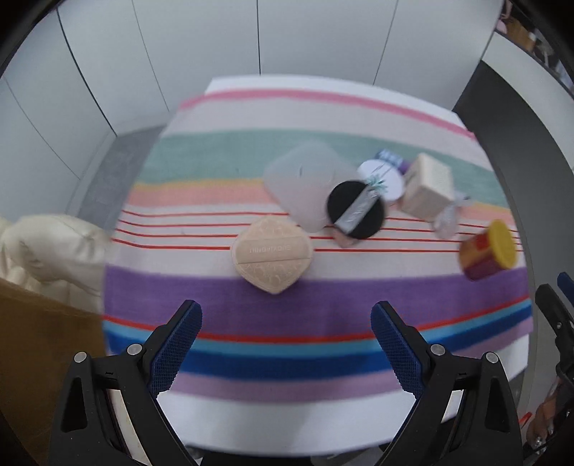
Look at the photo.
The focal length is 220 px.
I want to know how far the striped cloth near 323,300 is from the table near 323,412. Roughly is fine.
around 4 inches
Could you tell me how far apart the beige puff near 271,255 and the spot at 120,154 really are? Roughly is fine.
around 46 inches
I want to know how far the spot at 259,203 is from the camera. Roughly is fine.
around 9 inches
